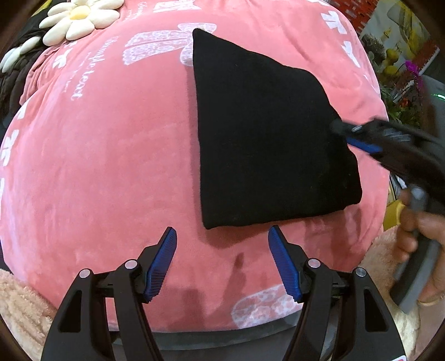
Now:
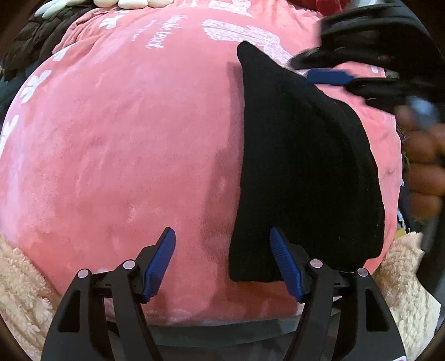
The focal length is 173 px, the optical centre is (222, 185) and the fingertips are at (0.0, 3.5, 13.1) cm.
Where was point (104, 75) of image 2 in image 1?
[45, 143]
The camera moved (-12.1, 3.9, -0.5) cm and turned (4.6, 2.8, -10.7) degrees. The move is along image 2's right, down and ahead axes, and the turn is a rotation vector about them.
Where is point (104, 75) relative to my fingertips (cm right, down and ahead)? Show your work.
Same point in image 1: (45, 143)
Lens distortion: too large to triangulate
Depth by eye ≈ 15.8 cm
Right of the camera ≈ -16.3 cm
Down from the camera ≈ -15.2 cm
From the fingertips = (right, down, depth) - fingertips = (-16.3, -15.2, 15.8) - (0.0, 3.5, 13.1) = (-16.3, -18.7, 2.7) cm
If I closed now, would that point be between the fingertips? no
